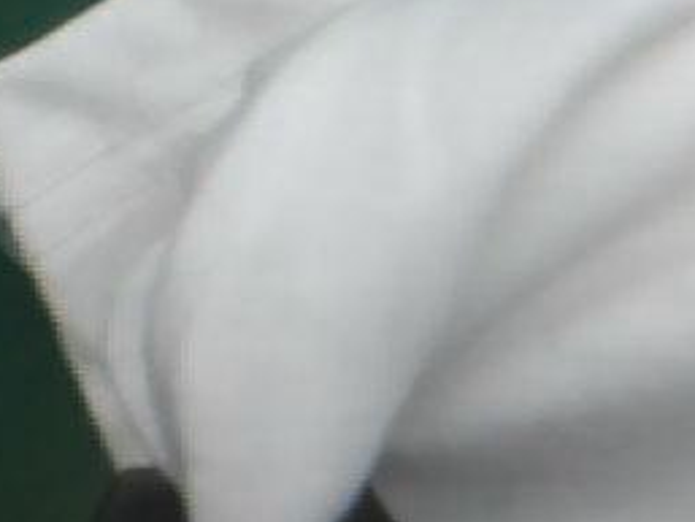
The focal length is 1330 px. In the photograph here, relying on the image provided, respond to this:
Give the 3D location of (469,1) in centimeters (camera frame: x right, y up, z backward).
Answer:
(1.2, 2.6, -13.3)

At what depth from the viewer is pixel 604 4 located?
13.1 cm

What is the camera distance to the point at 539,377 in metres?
0.128

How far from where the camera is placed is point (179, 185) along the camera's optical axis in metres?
0.141

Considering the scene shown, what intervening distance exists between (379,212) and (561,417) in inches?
1.01

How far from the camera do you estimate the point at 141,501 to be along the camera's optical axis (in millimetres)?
107

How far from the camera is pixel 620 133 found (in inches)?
5.09

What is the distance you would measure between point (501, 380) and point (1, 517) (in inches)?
2.79

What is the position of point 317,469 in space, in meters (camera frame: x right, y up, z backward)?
(-0.002, -0.017, -0.109)

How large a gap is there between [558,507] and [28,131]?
70mm

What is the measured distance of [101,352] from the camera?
0.144 meters

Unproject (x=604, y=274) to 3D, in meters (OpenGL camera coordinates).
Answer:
(0.024, -0.001, -0.129)

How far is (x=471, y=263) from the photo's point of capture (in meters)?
0.128

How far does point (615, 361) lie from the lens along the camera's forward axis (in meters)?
0.128

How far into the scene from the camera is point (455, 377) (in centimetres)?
12.9

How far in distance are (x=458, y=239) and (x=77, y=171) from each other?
4.5 cm

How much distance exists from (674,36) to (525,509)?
48mm

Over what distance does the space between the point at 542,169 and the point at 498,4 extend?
1.7 cm
